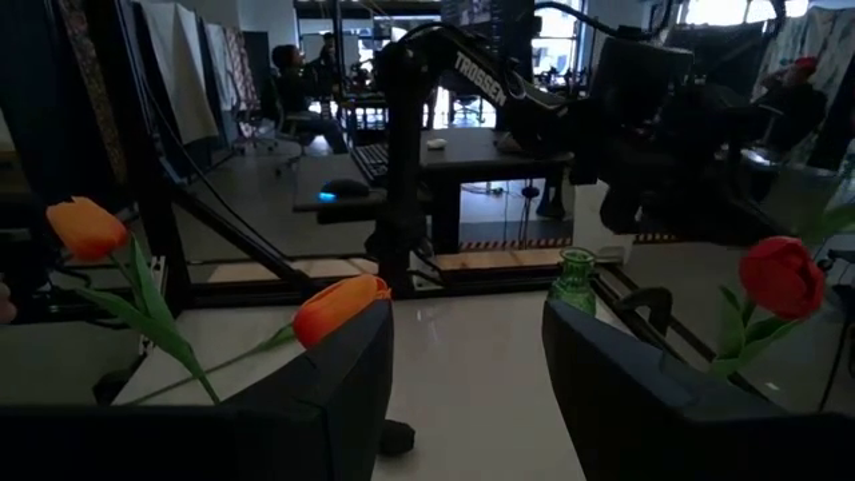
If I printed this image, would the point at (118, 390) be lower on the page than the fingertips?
yes

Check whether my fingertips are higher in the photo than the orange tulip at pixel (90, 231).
no

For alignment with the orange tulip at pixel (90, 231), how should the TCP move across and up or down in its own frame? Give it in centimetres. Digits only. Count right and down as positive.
-23.8, 3.8

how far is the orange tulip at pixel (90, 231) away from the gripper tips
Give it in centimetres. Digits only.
29.7

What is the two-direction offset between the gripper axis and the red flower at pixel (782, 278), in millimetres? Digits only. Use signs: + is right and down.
160, 34

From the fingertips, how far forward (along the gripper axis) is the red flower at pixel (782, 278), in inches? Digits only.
3.7

